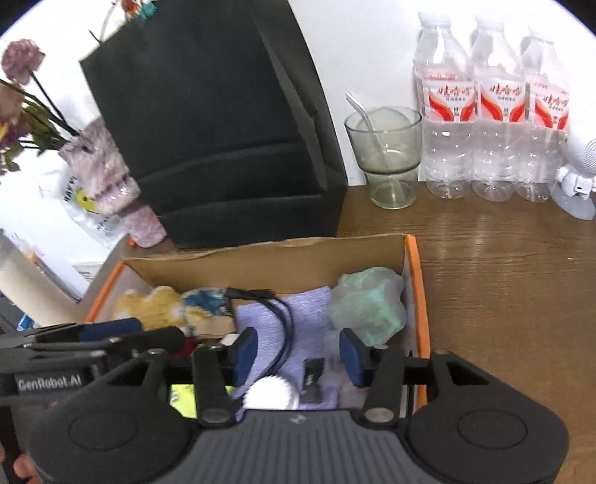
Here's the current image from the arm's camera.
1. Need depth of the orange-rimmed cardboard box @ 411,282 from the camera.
Close to 16.9 centimeters.
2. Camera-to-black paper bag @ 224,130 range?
It's 23.7 centimeters away.
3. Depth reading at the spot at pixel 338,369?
The depth is 19.8 centimeters.
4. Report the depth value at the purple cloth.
Somewhere near 22.8 centimeters.
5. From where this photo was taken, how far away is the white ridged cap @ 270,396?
About 18.7 centimeters from the camera.
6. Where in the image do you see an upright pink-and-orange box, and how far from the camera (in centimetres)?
The camera can't see the upright pink-and-orange box from here.
